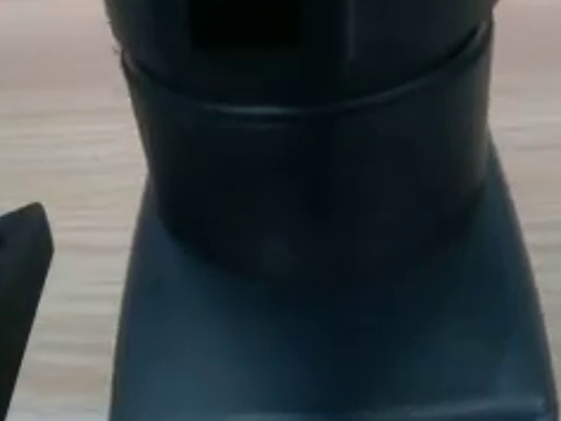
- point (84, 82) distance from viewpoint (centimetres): 32
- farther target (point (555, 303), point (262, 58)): point (555, 303)
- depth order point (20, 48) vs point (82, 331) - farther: point (20, 48)
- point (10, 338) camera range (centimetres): 10
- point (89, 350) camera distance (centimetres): 20
